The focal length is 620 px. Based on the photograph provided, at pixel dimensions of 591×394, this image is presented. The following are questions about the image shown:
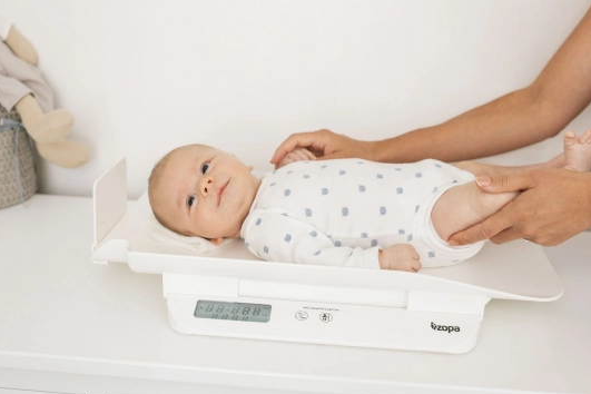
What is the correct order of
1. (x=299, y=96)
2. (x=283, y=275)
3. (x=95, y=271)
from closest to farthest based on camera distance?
(x=283, y=275) < (x=95, y=271) < (x=299, y=96)

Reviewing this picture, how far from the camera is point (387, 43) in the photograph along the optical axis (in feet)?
4.21

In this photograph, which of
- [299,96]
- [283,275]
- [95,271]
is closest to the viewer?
[283,275]

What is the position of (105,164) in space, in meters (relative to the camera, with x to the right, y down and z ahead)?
(-0.44, -0.08, 1.46)

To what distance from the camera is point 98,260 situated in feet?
3.33

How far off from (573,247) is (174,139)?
89 centimetres

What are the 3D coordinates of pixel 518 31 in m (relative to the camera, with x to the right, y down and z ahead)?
(0.45, -0.34, 1.25)

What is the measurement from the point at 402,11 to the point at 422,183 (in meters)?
0.42

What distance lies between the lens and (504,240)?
3.13 feet

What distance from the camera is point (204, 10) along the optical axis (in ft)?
4.26

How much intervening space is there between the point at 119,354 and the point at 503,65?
3.05ft

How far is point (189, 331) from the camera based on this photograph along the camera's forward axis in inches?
36.0

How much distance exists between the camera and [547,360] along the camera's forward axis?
885 millimetres

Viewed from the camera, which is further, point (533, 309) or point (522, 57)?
point (522, 57)

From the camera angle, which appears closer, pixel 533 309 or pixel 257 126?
pixel 533 309

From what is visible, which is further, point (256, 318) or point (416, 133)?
point (416, 133)

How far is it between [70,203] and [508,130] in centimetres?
96

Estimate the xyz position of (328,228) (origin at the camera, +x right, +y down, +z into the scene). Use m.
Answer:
(0.05, 0.05, 1.01)

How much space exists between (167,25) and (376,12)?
440 mm

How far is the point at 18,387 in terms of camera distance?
92 cm

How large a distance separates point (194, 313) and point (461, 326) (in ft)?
1.30

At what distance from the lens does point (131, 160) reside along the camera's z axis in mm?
1433

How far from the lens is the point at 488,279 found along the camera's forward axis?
3.16 ft
